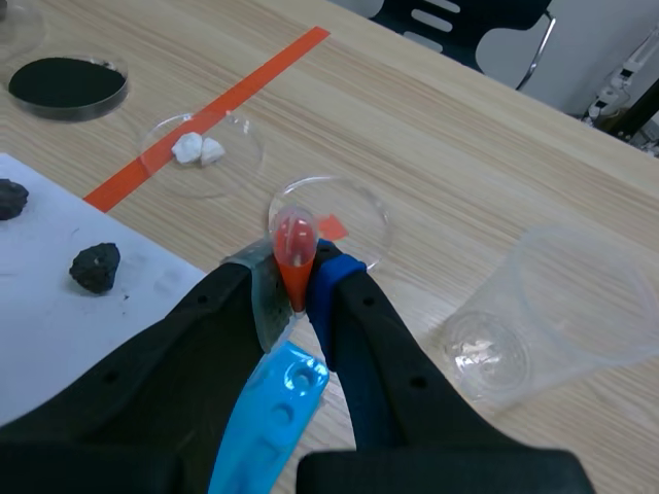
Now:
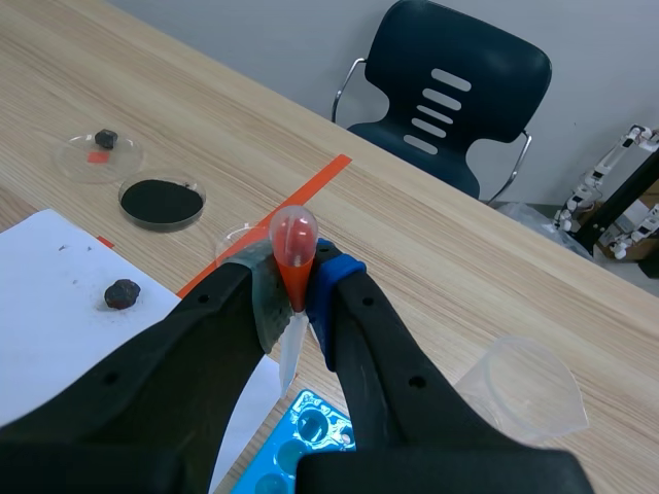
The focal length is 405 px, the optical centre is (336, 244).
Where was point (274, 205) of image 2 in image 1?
[225, 86]
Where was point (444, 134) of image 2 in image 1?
[450, 27]
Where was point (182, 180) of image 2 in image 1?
[99, 58]
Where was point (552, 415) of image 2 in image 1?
[611, 334]
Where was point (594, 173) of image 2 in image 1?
[622, 71]
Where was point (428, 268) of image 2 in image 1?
[430, 158]
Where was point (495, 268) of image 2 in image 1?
[517, 157]
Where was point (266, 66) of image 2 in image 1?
out of view
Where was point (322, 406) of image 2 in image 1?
hidden
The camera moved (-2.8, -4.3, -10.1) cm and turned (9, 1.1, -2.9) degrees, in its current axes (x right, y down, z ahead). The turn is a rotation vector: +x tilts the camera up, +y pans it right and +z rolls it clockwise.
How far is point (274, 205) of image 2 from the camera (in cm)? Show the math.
In image 1: (225, 86)
Lens distortion: small
Corrected for the turn = (225, 86) rotated by (-9, -1.1, 2.9) degrees = (228, 150)
Shift in y = 150 - 205 = -55 px
Pixels from centre = 150 - 244 = -94 px
Depth = (focal length * move down - pixels from centre * move ahead) / shift = (405 * (-4.3) - (-94) * (-10.1)) / (-55) = (-1741.5 - 949.4) / (-55) = -2690.9 / (-55) = 48.9 cm
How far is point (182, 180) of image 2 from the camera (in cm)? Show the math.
In image 1: (99, 58)
Lens distortion: small
Corrected for the turn = (99, 58) rotated by (-9, -1.1, 2.9) degrees = (111, 118)
Shift in x = 111 - 182 = -71 px
Pixels from centre = 111 - 336 = -225 px
Depth = (focal length * move right - pixels from centre * move ahead) / shift = (405 * (-2.8) - (-225) * (-10.1)) / (-71) = (-1134 - 2272.5) / (-71) = -3406.5 / (-71) = 48.0 cm
